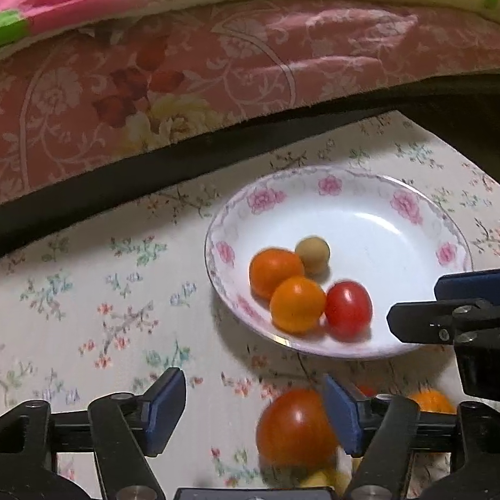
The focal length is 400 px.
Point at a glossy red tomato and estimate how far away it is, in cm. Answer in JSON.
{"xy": [347, 299], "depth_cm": 23.3}
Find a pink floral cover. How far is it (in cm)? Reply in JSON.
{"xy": [98, 95], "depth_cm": 28.3}
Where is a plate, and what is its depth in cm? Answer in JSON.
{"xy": [392, 241], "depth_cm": 29.9}
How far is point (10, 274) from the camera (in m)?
0.298
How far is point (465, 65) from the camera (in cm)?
39.0
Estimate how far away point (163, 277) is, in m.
0.295
